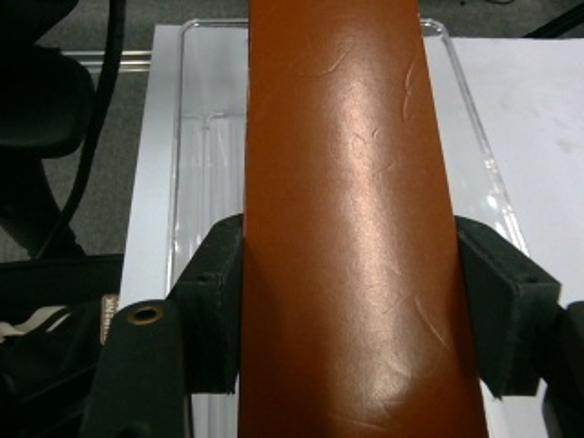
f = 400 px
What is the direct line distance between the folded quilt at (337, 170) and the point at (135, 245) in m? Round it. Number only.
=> folded quilt not visible
Give a pixel on a brown leather case, and its distance along the optical axis in m.
=> (351, 227), 0.09 m
